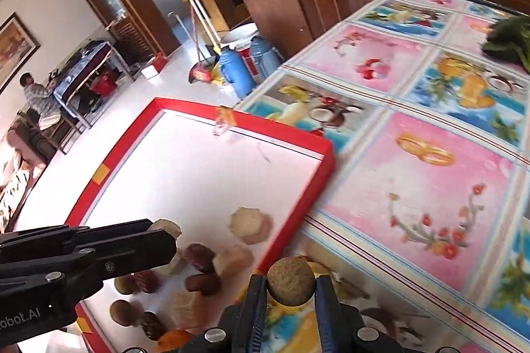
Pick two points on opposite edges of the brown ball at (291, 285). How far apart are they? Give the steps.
Real span ≈ 2.2 cm
Edges: (288, 257), (295, 307)
Span in pixels = √((295 - 288)² + (307 - 257)²) = 50 px
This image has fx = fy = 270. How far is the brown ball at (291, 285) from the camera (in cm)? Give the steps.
Distance from the camera = focal length · real span / span in pixels = 270 · 2.2 / 50 = 11.9 cm
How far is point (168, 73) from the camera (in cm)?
249.7
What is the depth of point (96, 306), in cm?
22.4
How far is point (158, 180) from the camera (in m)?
0.272
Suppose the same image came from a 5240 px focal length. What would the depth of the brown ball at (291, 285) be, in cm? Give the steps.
Distance from the camera = focal length · real span / span in pixels = 5240 · 2.2 / 50 = 230.6 cm
